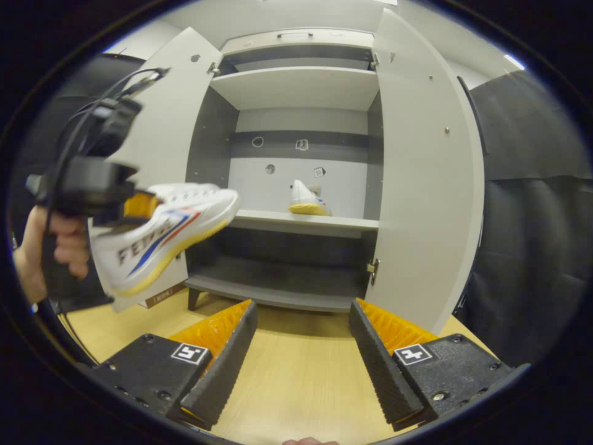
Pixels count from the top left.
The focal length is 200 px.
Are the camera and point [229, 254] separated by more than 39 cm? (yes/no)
Yes.
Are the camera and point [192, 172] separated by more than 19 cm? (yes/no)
Yes.
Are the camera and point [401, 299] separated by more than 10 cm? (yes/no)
Yes.
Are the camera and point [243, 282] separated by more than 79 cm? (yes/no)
No.
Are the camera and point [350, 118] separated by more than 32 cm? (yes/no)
Yes.
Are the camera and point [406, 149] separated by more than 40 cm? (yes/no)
No.
